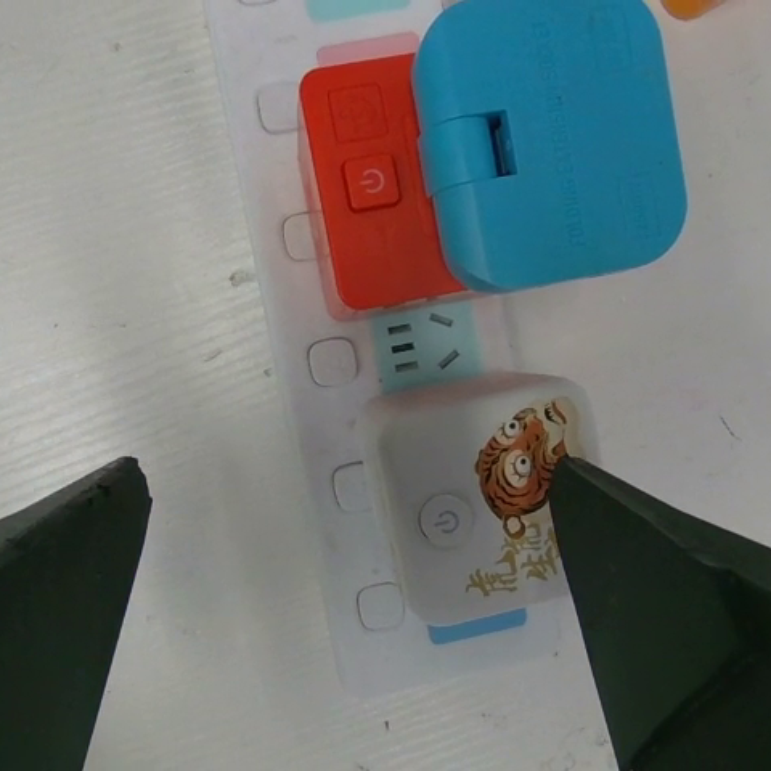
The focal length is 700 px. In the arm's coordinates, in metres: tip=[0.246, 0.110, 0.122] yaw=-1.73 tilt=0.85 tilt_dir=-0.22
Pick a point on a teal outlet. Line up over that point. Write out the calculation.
Teal outlet: at (423, 336)
Going straight down, the gripper lands at: (337, 439)
Gap right in the image: about 0.028 m
Gap up in the image: about 0.034 m
Image right, in the arm's axes = (cos(yaw), sin(yaw)) = (cos(-1.73), sin(-1.73)) = (-0.159, -0.987)
Image up, in the arm's axes = (-sin(yaw), cos(yaw)) = (0.987, -0.159)
Move = gap right * image right + gap up * image up = 0.028 * (-0.159, -0.987) + 0.034 * (0.987, -0.159) = (0.029, -0.033) m
Goal = tip + move = (0.246, 0.110) + (0.029, -0.033) = (0.275, 0.077) m
Length of the move = sqrt(0.029^2 + (-0.033)^2) = 0.044 m
Lined up to begin with (within 0.02 m)? 0.044 >= 0.02, so no
